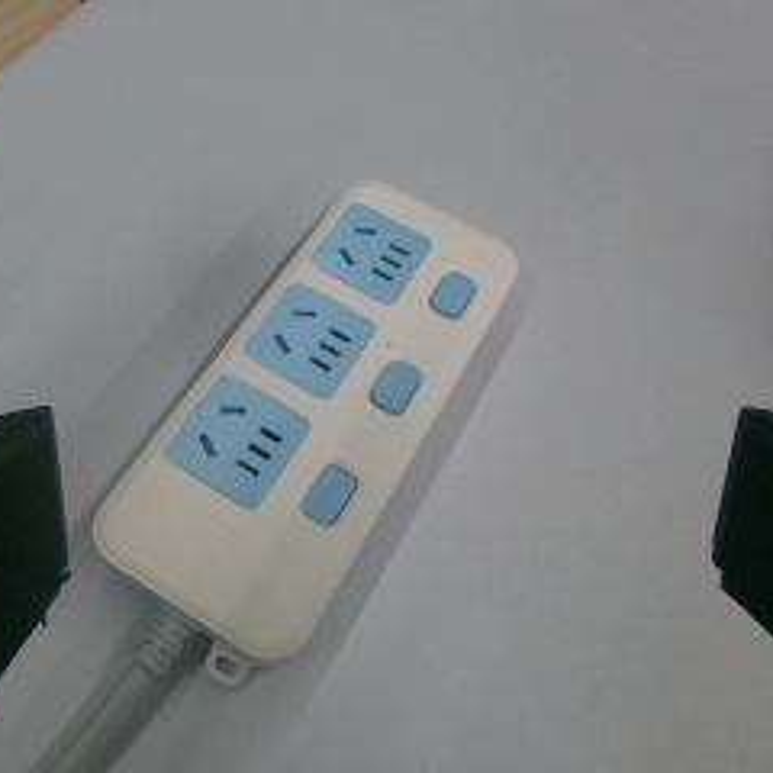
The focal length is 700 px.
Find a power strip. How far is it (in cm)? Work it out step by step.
Position in the image: (243, 507)
Edge pixels: (205, 370), (397, 483)
Span in the image = √((397 − 205)² + (483 − 370)²) = 223 px
Real span ≈ 7.1 cm
Distance = focal length × real span / span in the image = 700 × 7.1 / 223 = 22.3 cm
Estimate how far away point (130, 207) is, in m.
0.287
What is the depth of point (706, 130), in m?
0.329
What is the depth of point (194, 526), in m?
0.204
